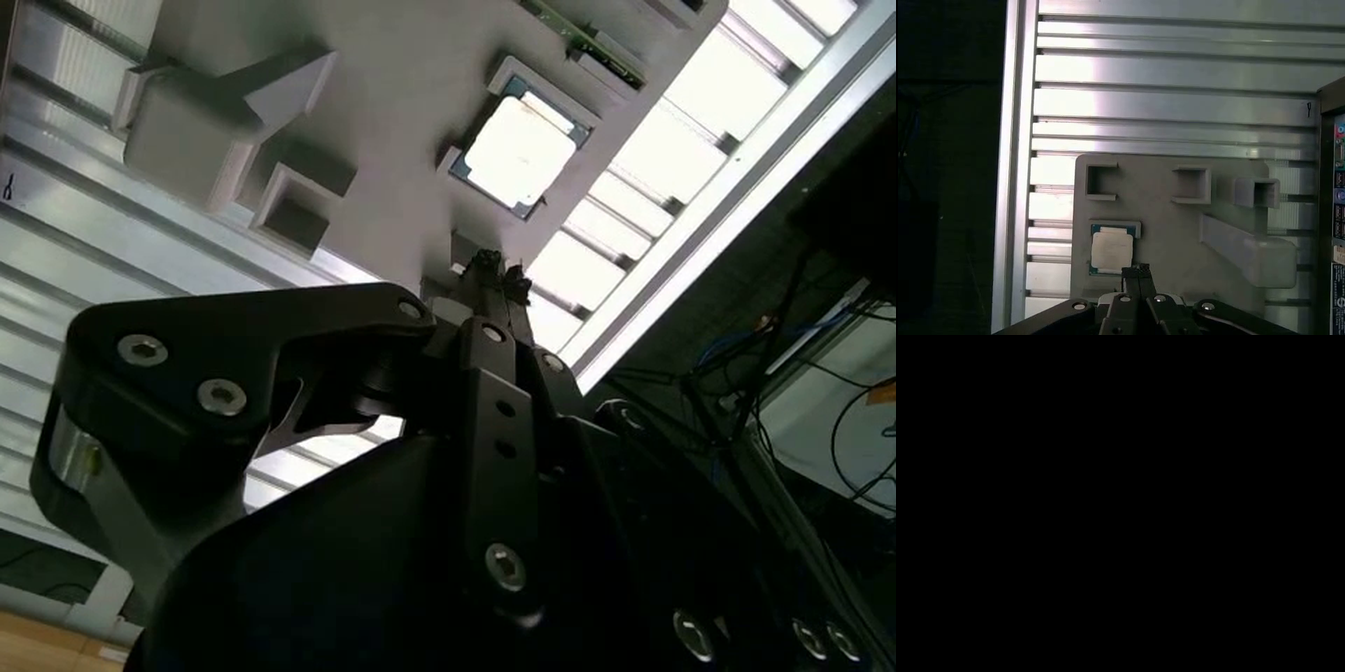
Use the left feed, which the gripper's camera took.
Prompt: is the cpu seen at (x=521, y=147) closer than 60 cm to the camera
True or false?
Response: true

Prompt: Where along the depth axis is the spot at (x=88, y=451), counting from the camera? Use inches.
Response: approximately 2.9 in

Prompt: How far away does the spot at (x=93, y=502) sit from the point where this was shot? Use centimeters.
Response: approximately 7.7 cm

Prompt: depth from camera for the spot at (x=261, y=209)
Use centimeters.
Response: approximately 25.8 cm

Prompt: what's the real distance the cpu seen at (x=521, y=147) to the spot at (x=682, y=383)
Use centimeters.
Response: approximately 113.8 cm

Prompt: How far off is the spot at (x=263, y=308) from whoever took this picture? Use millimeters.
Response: approximately 96 mm

